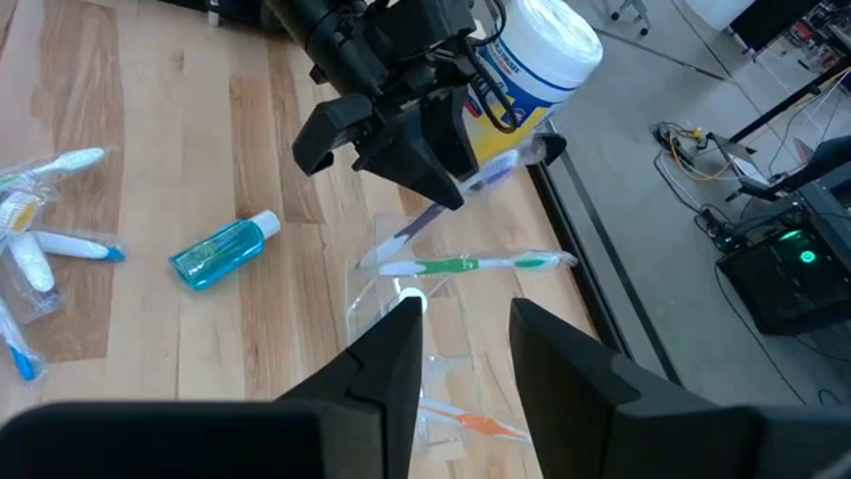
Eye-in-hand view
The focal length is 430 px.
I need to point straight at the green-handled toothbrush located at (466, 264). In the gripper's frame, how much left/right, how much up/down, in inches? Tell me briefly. You'd move 0.9 inches to the right and 3.3 inches down.
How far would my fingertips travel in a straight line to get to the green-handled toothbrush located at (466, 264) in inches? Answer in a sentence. Measured from the fingertips, the green-handled toothbrush located at (466, 264) is 9.4 inches away.
